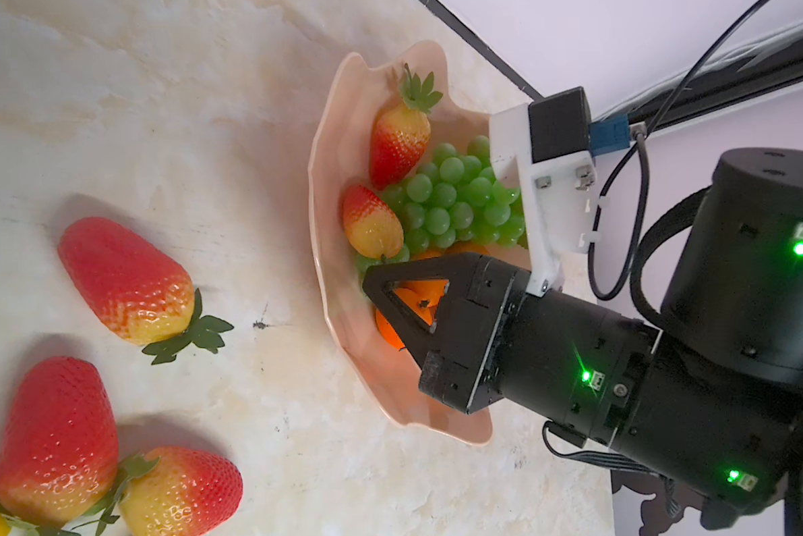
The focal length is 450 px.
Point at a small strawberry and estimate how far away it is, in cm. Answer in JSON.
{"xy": [185, 497], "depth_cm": 19.8}
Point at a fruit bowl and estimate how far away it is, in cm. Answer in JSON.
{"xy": [360, 94], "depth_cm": 27.8}
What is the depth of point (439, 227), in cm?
32.7
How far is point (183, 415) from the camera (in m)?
0.230
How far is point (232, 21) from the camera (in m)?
0.274
